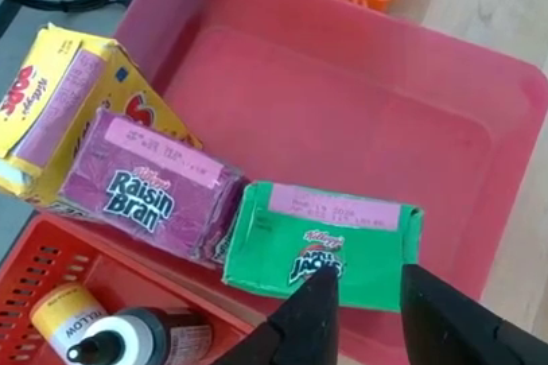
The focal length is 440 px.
Answer with one object name: which is farther from the gripper's fingertips, the purple Raisin Bran box at pixel x=154, y=189 or the yellow box at pixel x=41, y=109?
The yellow box
To get the red basket at pixel x=12, y=310 over to the purple Raisin Bran box at pixel x=154, y=189, would it have to go right or left in the image?
Right
in the photo, does the red basket at pixel x=12, y=310 have to go down or up to get to the purple Raisin Bran box at pixel x=154, y=189?
Up
